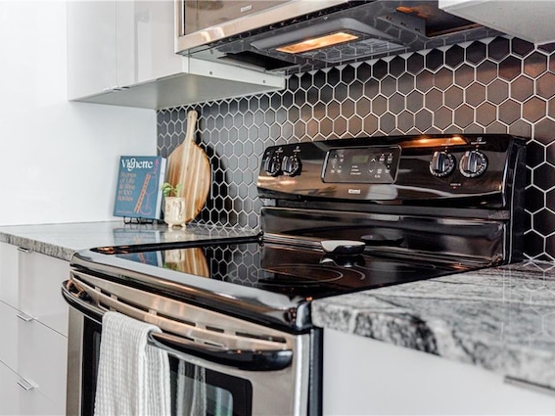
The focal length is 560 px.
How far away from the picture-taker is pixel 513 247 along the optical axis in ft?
3.65

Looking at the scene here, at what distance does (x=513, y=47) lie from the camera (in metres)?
1.21

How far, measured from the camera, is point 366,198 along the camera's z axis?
1.32m

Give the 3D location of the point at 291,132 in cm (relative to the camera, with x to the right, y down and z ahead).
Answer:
(4, -23, 174)

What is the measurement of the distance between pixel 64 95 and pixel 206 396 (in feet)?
5.34

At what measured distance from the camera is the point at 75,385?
1277mm

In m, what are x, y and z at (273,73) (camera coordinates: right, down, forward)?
(-0.01, -0.41, 1.74)

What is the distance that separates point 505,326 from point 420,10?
0.77 metres

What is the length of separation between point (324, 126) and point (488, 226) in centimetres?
65

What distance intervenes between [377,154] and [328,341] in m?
0.65

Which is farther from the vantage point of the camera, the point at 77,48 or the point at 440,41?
the point at 77,48

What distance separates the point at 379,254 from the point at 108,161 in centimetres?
141

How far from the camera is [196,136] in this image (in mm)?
2151

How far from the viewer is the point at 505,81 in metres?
1.22

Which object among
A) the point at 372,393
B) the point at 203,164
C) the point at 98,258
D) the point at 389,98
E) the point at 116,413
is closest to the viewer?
the point at 372,393

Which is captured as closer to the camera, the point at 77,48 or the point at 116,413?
the point at 116,413

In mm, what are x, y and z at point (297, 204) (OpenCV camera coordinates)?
(52, -10, 1509)

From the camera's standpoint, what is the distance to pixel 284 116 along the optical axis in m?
1.77

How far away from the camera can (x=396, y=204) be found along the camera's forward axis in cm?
126

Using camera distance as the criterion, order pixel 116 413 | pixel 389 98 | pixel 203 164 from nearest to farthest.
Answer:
pixel 116 413
pixel 389 98
pixel 203 164

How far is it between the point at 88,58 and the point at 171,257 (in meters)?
1.14

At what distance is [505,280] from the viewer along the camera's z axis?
932 mm

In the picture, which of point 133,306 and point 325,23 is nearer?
point 133,306
